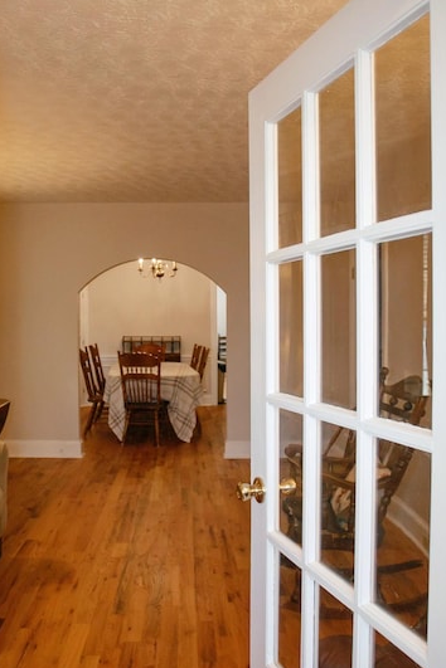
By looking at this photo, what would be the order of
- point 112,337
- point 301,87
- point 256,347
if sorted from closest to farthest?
1. point 301,87
2. point 256,347
3. point 112,337

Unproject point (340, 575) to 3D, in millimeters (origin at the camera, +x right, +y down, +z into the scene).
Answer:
(228, 475, 1111)

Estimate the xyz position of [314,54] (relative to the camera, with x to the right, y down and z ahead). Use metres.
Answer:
(0.19, -0.59, 1.15)

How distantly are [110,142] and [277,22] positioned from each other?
67.6 inches

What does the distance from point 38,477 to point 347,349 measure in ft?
14.7

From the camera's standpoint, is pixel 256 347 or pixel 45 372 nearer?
pixel 256 347

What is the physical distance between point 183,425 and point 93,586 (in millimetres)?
3557

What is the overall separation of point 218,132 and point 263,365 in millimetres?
2401

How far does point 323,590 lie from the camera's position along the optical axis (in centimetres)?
116

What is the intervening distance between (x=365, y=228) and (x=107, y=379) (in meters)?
6.03

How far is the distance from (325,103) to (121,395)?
18.6 ft

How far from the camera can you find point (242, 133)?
338 centimetres

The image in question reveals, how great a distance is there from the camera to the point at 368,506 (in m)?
1.04

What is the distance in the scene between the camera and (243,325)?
5619 millimetres

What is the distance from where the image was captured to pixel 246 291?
5.52m

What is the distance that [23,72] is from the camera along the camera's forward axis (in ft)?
7.86

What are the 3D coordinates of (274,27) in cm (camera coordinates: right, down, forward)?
(19, -120, 212)

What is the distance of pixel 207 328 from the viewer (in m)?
9.45

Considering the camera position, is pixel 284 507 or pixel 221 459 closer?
pixel 284 507

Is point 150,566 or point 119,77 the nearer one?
point 119,77

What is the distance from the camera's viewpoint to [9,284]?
18.0 feet

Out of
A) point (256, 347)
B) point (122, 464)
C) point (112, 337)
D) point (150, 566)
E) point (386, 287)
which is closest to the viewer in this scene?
point (386, 287)

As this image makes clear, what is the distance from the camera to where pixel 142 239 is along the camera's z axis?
555 cm
